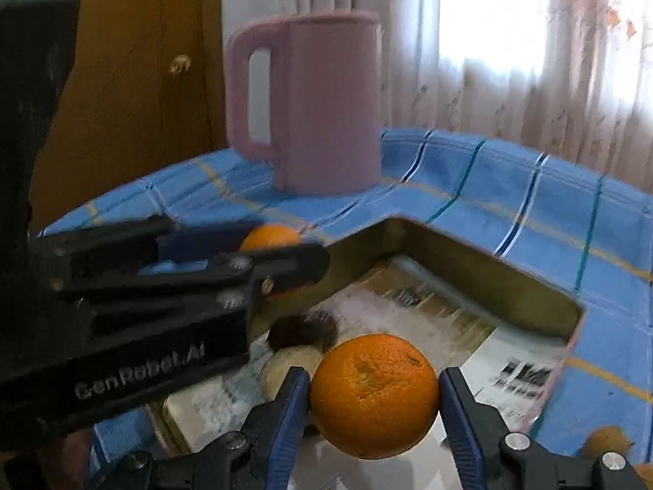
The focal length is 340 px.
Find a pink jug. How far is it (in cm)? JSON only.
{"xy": [323, 147], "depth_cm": 34.6}
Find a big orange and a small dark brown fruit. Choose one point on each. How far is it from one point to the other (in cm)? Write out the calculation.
Big orange: at (375, 386), depth ≈ 10.4 cm
Small dark brown fruit: at (317, 327), depth ≈ 16.8 cm
Offset in the image plane ≈ 3.1 cm
Depth offset = 16.8 − 10.4 = 6.4 cm
Total distance = √(offset in the image plane² + depth offset²) = √(3.1² + 6.4²) = 7.1 cm
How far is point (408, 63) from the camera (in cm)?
86.4
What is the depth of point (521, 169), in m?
0.35
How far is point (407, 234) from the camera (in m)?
0.24
